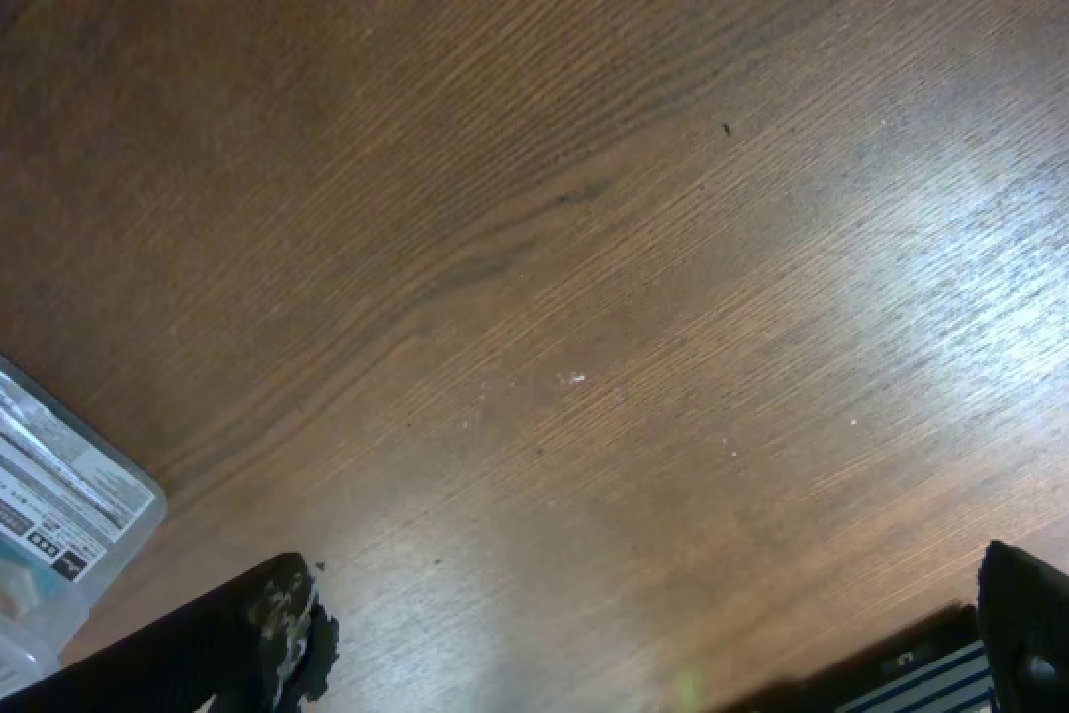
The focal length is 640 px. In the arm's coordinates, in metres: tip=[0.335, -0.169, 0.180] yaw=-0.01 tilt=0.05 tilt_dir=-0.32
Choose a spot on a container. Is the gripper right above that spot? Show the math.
Container: at (80, 504)
Going straight down, the gripper lands at: (604, 243)
Error right in the picture ≈ -0.221 m
Error up in the picture ≈ -0.099 m
Picture right, in the arm's axes = (cos(yaw), sin(yaw)) = (cos(-0.01), sin(-0.01)) = (1.000, -0.010)
Picture up, in the arm's axes = (-sin(yaw), cos(yaw)) = (0.010, 1.000)
Move = error right × picture right + error up × picture up = -0.221 × (1.000, -0.010) + (-0.099) × (0.010, 1.000) = (-0.222, -0.097) m
New position = tip + move = (0.335, -0.169) + (-0.222, -0.097) = (0.113, -0.266) m
Distance to move = √((-0.222)² + (-0.097)²) = 0.242 m
Lined up (within 0.02 m)? 0.242 ≥ 0.02, so no
